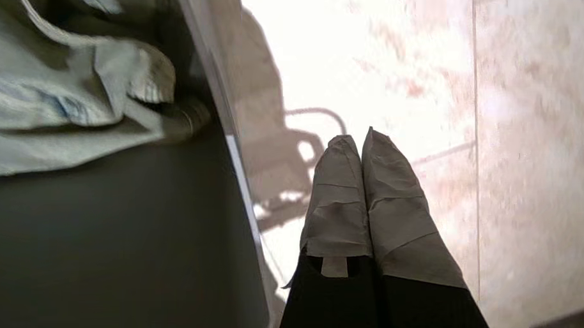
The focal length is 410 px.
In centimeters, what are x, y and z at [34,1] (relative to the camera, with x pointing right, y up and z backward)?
(-19.7, 12.5, -32.8)

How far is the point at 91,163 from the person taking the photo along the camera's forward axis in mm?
420

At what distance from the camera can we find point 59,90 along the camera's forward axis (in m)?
0.355

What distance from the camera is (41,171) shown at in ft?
1.373

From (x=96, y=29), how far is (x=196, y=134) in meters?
0.128

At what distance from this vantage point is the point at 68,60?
1.151ft

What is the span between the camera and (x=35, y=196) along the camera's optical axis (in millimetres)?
393

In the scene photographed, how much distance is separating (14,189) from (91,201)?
0.087 meters

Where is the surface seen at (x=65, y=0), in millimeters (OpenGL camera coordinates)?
(-188, 136, -354)

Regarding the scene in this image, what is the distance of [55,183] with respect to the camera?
404mm

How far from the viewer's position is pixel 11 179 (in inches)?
16.34

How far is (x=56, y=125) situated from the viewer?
0.398m

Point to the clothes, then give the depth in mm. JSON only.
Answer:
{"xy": [11, 92], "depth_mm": 357}
